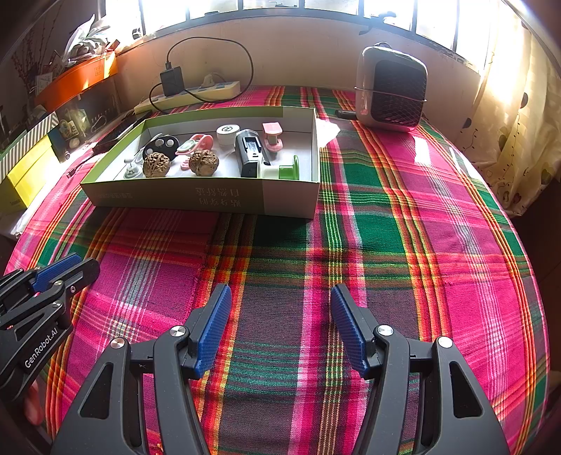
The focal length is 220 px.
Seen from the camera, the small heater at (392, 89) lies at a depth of 21.7 cm.
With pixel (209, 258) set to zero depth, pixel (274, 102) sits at 20.3 cm.
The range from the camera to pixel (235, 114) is 23.3 cm.
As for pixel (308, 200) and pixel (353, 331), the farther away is pixel (308, 200).
